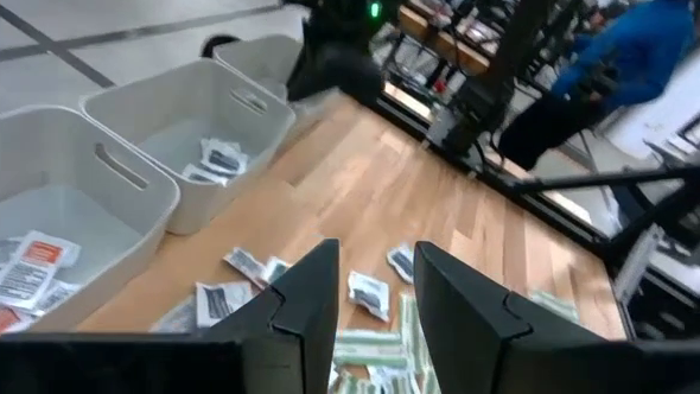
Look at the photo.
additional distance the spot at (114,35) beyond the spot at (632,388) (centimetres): 205
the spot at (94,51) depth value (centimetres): 191
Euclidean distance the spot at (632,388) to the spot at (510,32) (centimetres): 66
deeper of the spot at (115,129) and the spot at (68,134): spot at (115,129)
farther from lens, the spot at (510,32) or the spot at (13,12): spot at (13,12)
